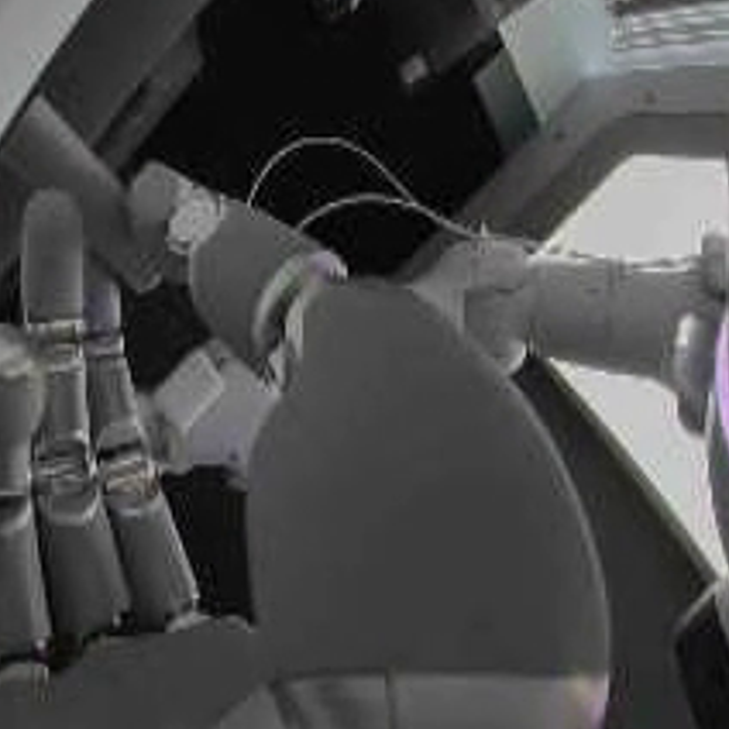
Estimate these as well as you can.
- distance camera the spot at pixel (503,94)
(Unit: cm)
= 299.1
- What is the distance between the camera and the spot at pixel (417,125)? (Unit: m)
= 2.801
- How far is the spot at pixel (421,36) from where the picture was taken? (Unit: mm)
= 1051
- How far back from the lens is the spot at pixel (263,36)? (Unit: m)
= 2.356
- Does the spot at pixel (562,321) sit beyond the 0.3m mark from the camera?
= yep
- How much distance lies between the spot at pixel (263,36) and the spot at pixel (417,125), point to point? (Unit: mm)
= 1039
